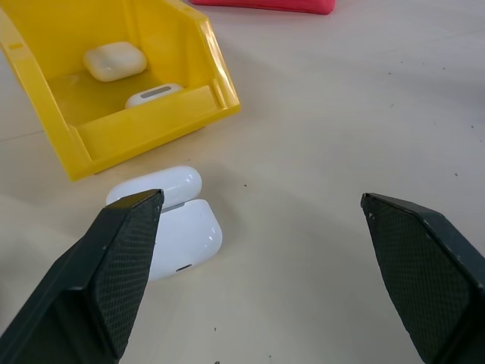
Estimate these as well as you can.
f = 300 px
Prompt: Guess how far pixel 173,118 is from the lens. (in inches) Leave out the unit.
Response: 8.2

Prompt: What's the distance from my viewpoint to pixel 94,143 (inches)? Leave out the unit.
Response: 7.3

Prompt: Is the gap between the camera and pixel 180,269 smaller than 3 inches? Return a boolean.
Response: False

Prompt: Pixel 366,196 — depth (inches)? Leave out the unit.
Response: 3.9

